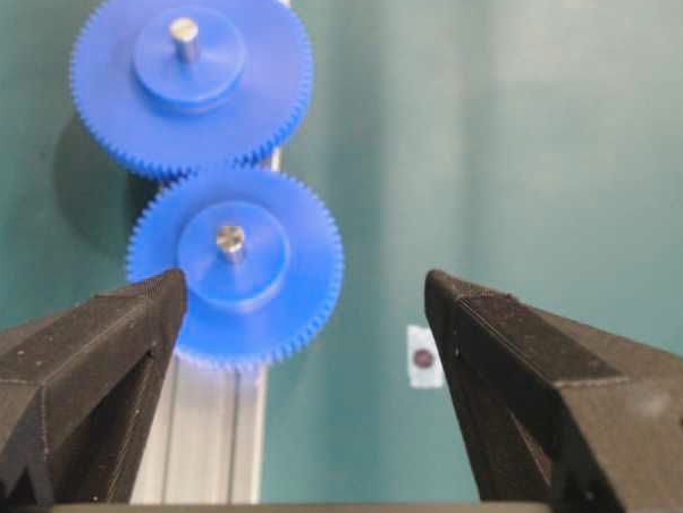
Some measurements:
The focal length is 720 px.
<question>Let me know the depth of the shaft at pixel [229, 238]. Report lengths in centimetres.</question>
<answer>Roughly 30.5 centimetres.</answer>
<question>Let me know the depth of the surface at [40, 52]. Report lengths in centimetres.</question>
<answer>Roughly 43.7 centimetres.</answer>
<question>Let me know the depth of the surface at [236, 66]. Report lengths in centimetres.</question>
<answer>Roughly 34.8 centimetres.</answer>
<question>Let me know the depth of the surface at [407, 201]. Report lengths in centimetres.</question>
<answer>Roughly 39.8 centimetres.</answer>
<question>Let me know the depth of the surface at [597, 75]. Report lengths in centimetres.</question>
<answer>Roughly 43.4 centimetres.</answer>
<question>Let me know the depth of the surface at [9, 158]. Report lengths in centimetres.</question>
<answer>Roughly 40.4 centimetres.</answer>
